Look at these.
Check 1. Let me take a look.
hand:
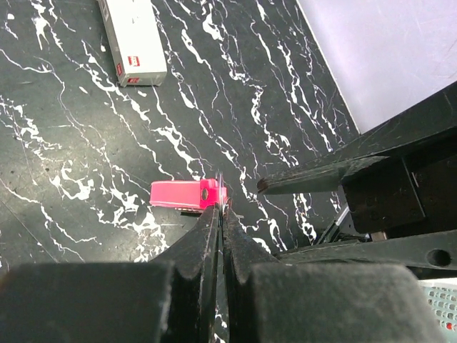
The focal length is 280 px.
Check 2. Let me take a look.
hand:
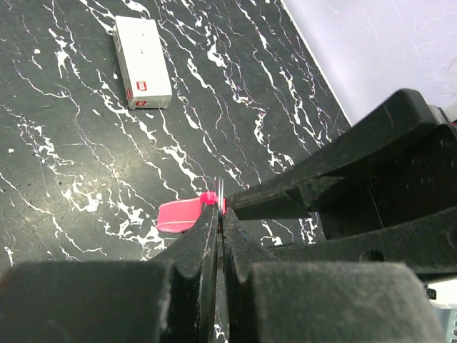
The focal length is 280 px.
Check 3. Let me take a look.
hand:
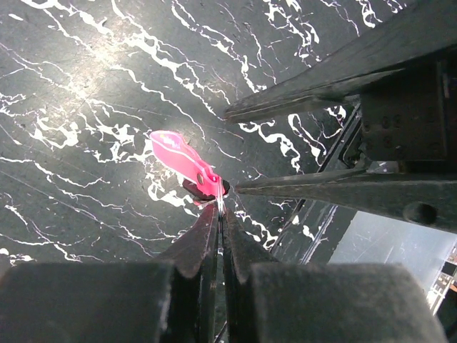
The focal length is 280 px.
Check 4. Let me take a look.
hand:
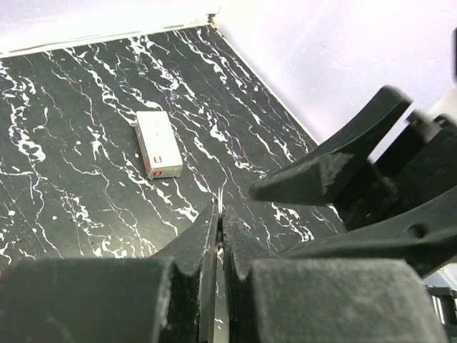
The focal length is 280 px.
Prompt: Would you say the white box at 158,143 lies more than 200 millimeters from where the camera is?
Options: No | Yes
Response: Yes

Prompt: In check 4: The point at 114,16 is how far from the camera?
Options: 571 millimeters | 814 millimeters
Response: 571 millimeters

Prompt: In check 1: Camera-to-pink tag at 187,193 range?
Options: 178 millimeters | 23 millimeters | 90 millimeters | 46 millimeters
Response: 178 millimeters

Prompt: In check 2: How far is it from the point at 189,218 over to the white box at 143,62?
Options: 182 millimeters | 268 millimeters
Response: 268 millimeters

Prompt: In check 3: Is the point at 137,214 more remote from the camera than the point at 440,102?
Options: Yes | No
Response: Yes

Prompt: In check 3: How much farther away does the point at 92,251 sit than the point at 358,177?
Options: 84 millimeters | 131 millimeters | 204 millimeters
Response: 204 millimeters

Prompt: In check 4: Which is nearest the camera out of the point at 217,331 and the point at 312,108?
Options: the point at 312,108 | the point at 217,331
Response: the point at 217,331

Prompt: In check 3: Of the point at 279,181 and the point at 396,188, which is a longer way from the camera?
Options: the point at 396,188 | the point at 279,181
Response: the point at 279,181

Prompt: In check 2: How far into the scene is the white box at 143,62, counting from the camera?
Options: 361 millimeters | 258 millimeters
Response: 361 millimeters

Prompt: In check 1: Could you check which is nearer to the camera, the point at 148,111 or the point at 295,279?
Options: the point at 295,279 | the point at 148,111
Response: the point at 295,279

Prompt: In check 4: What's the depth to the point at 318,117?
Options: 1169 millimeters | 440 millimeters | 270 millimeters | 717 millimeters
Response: 717 millimeters

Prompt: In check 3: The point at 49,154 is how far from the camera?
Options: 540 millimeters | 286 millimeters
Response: 286 millimeters

